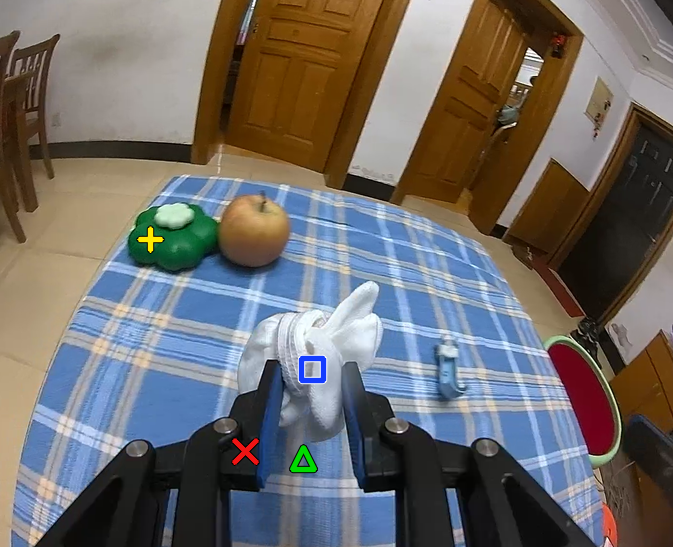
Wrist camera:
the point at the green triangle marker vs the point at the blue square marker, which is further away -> The point at the green triangle marker.
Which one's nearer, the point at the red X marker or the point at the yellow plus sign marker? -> The point at the red X marker.
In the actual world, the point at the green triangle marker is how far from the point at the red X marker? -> 0.118 m.
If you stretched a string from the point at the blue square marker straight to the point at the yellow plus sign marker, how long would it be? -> 0.208 m.
